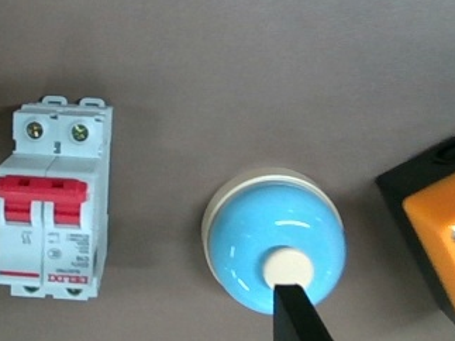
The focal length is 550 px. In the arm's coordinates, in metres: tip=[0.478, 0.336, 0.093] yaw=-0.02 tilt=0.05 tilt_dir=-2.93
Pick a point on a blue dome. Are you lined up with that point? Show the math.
Blue dome: pixel (275, 237)
Going straight down, the gripper lands at: (135, 197)
Offset right in the image ~ 0.060 m
Offset up in the image ~ -0.006 m
Image right, in the arm's axes = (cos(yaw), sin(yaw)) = (cos(-0.02), sin(-0.02)) = (1.000, -0.020)
Image up, in the arm's axes = (-sin(yaw), cos(yaw)) = (0.020, 1.000)
Move = offset right * image right + offset up * image up = 0.060 * (1.000, -0.020) + (-0.006) * (0.020, 1.000) = (0.060, -0.007) m
New position = tip + move = (0.478, 0.336) + (0.060, -0.007) = (0.538, 0.329) m
Distance to move = sqrt(0.060**2 + (-0.007)**2) = 0.060 m
Lined up (within 0.02 m)? 0.060 >= 0.02, so no
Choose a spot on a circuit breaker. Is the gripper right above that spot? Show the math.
Circuit breaker: pixel (52, 216)
Going straight down, the gripper lands at: (135, 197)
Offset right in the image ~ -0.024 m
Offset up in the image ~ 0.015 m (measured in the arm's xy plane; from this camera angle, the point appears below the landing spot)
Image right, in the arm's axes = (cos(yaw), sin(yaw)) = (cos(-0.02), sin(-0.02)) = (1.000, -0.020)
Image up, in the arm's axes = (-sin(yaw), cos(yaw)) = (0.020, 1.000)
Move = offset right * image right + offset up * image up = -0.024 * (1.000, -0.020) + 0.015 * (0.020, 1.000) = (-0.024, 0.015) m
New position = tip + move = (0.478, 0.336) + (-0.024, 0.015) = (0.454, 0.351) m
Distance to move = sqrt((-0.024)**2 + 0.015**2) = 0.028 m
Lined up (within 0.02 m)? 0.028 >= 0.02, so no
